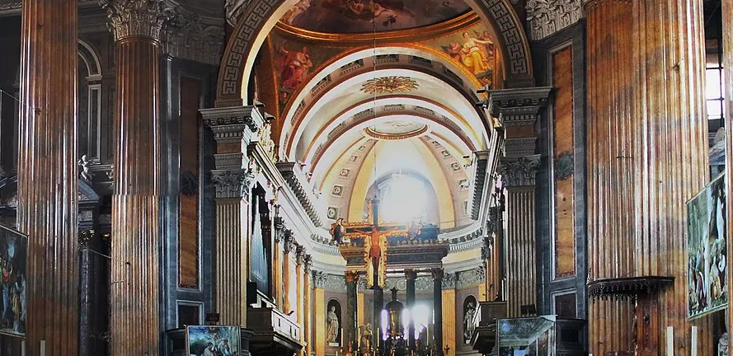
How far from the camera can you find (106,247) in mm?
24955

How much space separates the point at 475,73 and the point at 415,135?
16.7 meters

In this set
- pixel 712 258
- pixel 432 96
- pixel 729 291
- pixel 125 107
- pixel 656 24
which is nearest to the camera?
pixel 729 291

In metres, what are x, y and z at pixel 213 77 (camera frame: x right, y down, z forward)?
(-3.54, -2.31, 26.37)

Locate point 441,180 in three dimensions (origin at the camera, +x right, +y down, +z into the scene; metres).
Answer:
(3.45, 0.12, 53.68)

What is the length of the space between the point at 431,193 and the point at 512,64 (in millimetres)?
29308

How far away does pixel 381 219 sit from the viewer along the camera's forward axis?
5506 centimetres

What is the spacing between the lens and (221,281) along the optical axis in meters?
25.6

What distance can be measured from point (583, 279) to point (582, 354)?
8.33 feet

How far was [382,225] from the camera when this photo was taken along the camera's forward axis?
54018 mm

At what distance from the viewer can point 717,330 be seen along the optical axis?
2046cm

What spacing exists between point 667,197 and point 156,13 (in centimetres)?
1199

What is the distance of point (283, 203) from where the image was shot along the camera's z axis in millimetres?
38139

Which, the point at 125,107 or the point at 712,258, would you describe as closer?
the point at 712,258

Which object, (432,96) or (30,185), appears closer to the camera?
(30,185)

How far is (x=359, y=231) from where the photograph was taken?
163 ft

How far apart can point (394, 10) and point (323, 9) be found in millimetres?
2158

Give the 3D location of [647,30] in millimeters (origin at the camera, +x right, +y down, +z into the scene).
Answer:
(3836, -2003, 16204)

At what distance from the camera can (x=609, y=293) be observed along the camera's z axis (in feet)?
53.1

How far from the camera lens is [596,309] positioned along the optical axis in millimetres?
17563

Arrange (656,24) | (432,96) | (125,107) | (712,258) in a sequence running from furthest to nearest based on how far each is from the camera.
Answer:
(432,96), (125,107), (656,24), (712,258)

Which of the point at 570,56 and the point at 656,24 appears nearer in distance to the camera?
the point at 656,24

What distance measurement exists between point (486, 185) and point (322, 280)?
14.0m
